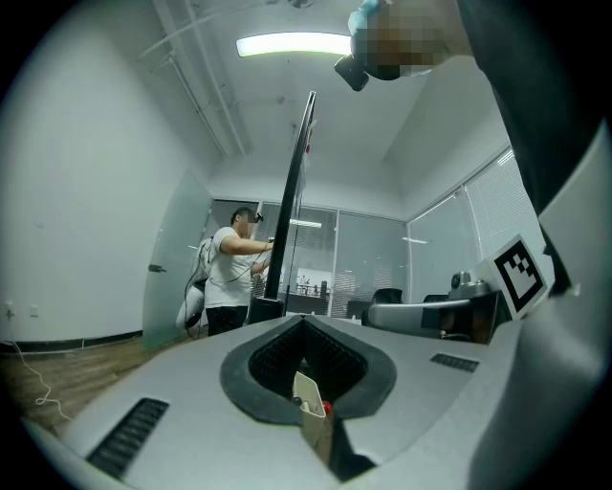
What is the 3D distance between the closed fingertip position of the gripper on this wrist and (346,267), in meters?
2.073

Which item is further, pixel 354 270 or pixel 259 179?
pixel 259 179

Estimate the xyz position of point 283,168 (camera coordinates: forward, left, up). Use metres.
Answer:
(2.597, 0.411, 1.476)

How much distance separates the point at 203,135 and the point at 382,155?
11.663 ft

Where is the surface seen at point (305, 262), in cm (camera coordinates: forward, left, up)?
(208.0, -1.2, -26.1)

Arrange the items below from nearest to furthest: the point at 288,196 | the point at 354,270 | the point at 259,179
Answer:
1. the point at 288,196
2. the point at 354,270
3. the point at 259,179

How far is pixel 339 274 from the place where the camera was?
6.709 feet

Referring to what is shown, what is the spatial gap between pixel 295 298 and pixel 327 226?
1176 millimetres

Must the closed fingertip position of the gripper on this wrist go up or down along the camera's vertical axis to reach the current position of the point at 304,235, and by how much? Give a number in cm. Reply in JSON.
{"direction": "up", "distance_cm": 18.9}

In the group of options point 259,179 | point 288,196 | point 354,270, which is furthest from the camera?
point 259,179

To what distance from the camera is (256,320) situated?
0.465ft

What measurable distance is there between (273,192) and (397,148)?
2.660m

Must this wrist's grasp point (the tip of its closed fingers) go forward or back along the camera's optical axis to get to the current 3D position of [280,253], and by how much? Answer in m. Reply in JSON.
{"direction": "forward", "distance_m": 0.080}

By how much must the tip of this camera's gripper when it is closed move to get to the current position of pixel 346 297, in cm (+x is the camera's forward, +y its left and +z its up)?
(185.3, -59.5, -70.0)

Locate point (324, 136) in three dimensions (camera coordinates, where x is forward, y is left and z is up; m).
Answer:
(2.369, -0.382, 2.078)

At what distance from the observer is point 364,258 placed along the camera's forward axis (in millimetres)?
2106

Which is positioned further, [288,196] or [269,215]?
[269,215]

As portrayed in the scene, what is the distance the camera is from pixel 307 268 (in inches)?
81.14

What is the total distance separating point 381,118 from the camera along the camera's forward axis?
1827 mm

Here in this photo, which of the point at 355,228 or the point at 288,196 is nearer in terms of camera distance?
the point at 288,196

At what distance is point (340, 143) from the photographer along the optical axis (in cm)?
245.4

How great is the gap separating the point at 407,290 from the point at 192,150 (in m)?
4.238

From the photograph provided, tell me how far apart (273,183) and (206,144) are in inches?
61.22

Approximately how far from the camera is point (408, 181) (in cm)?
229.1

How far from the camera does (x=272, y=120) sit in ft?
6.974

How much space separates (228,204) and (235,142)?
52.92 inches

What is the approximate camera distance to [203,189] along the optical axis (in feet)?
7.443
